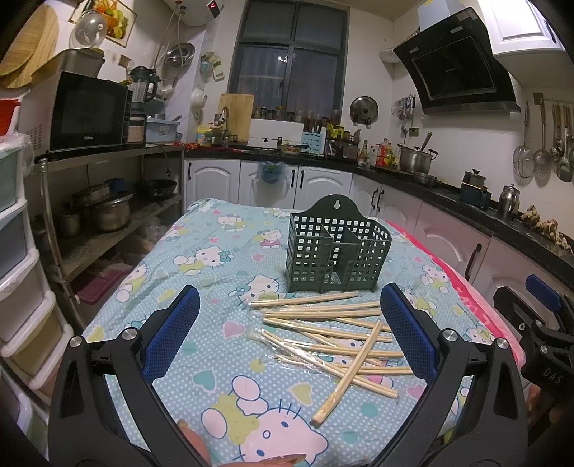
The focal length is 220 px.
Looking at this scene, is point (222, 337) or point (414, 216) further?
point (414, 216)

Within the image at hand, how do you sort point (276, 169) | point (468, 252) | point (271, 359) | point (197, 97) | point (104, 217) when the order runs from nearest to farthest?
point (271, 359), point (468, 252), point (104, 217), point (276, 169), point (197, 97)

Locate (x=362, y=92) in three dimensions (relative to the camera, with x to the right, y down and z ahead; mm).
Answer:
(757, -1369, 1819)

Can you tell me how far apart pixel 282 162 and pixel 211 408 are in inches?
58.37

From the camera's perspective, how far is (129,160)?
4.022 ft

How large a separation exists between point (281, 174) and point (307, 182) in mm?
242

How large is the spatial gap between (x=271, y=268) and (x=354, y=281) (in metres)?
0.167

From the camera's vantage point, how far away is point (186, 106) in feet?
4.975

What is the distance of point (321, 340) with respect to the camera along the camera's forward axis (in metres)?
0.272

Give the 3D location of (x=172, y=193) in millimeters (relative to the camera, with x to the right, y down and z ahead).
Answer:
(-782, -243, 1359)

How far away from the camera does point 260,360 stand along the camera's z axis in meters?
0.233

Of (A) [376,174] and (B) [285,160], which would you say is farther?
(B) [285,160]

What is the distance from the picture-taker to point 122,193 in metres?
0.843

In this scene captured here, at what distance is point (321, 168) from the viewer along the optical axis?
1544mm

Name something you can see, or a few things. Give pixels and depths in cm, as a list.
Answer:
- blue cartoon-cat cloth [215, 259]: 44.5 cm
- dark green grid caddy [337, 252]: 37.7 cm

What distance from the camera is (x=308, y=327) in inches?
11.36

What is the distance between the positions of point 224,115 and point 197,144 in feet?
1.200

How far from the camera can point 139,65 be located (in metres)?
0.960
